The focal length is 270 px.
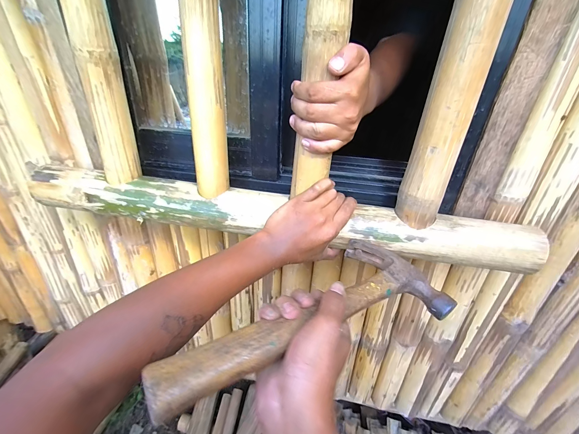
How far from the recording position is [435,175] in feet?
1.092

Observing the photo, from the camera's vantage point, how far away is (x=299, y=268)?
0.544 m

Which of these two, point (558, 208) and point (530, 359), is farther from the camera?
point (530, 359)

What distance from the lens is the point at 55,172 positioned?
18.05 inches

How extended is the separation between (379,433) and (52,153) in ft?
4.595

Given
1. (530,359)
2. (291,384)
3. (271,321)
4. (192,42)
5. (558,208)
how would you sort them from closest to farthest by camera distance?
(291,384), (271,321), (192,42), (558,208), (530,359)

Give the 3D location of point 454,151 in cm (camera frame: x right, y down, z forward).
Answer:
(19.5, -7.8, 31.9)

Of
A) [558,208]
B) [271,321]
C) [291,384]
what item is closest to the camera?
[291,384]

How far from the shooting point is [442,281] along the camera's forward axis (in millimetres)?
488

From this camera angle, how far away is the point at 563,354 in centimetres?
50.7

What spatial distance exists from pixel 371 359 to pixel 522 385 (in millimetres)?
305

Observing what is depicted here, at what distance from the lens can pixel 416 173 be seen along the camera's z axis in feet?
1.128

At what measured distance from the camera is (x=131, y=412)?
1.302 metres

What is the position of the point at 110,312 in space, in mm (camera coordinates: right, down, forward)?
(-157, 84, 237)

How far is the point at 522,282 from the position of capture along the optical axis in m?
0.468

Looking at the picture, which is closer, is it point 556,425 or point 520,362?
point 520,362

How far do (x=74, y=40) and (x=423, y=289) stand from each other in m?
0.539

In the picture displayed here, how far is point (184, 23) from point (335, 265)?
44.0 cm

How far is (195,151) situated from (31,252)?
64.0cm

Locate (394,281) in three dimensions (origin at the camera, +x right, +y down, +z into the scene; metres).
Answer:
(0.130, 0.079, 0.332)

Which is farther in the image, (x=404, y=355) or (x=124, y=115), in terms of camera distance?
(x=404, y=355)

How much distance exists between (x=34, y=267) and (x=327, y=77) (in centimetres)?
88.4

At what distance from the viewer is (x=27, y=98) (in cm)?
48.8
